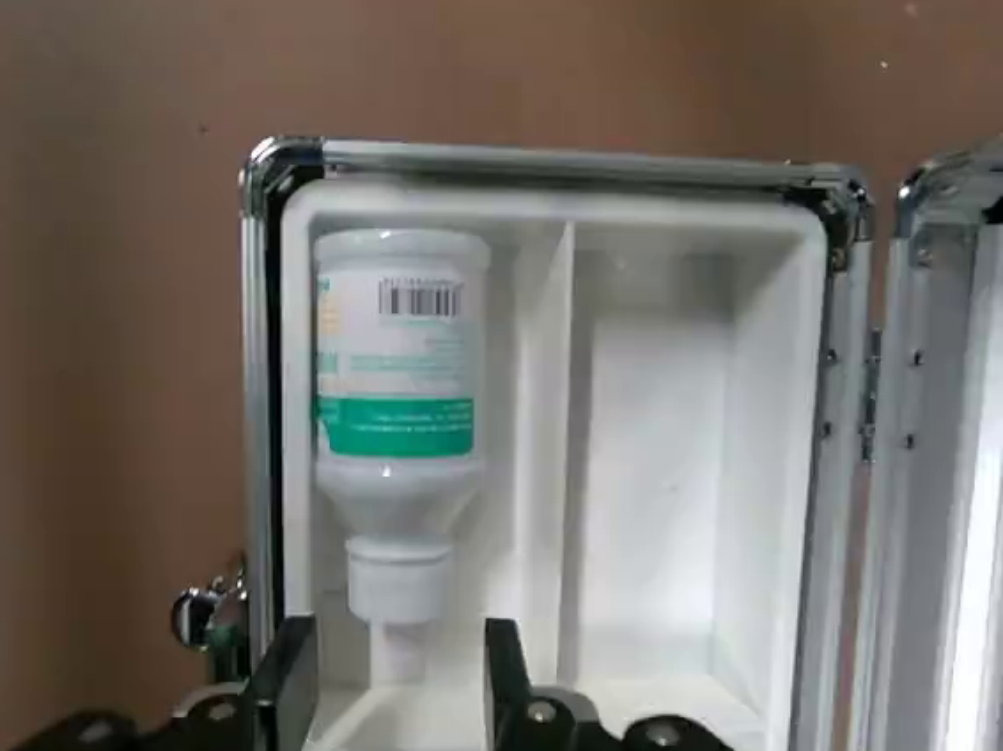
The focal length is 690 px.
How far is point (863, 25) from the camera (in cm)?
29.3
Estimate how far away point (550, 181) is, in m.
0.172
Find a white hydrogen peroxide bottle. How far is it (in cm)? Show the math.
Position in the image: (397, 464)
Edge pixels: (318, 456), (481, 456)
Apparent size = 481 − 318 = 163 px
True size ≈ 4.1 cm
Distance from the camera = focal length × true size ÷ apparent size = 690 × 4.1 ÷ 163 = 17.4 cm
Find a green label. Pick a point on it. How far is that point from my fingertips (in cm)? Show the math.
Where the fingertips would meet: at (402, 652), depth ≈ 15.6 cm
Green label: at (362, 427), depth ≈ 16.6 cm
Forward = object depth − fingertip depth = 16.6 − 15.6 = 1.0 cm
Right of the fingertips ≈ -1.0 cm
Down from the fingertips ≈ -5.1 cm
Total distance = √(forward² + right² + down²) = √(1.0² + (-1.0)² + (-5.1)²) = 5.3 cm
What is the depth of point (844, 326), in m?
0.183
